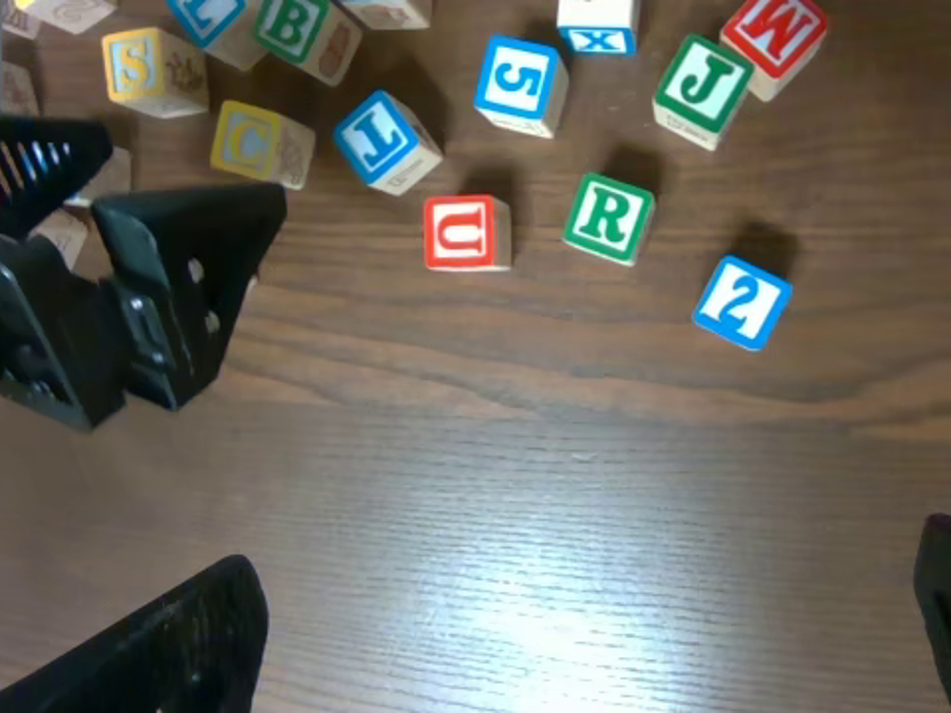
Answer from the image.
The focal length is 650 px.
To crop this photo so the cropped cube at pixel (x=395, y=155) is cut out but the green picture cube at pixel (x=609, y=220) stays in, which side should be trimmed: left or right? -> left
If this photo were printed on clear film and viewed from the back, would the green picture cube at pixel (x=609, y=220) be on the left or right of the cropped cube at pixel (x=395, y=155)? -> left
